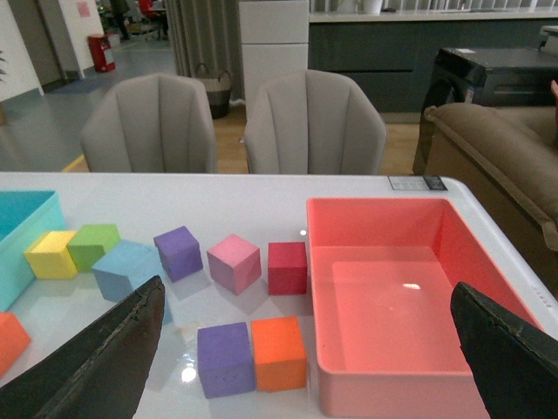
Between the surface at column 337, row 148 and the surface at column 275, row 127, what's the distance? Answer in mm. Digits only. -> 210
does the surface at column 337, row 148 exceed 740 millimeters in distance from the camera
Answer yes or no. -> yes
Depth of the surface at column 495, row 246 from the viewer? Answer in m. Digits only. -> 0.655
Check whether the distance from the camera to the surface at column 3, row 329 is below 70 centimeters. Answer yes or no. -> yes
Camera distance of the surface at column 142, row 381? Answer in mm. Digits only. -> 87
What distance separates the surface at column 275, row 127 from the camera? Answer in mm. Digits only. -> 1088
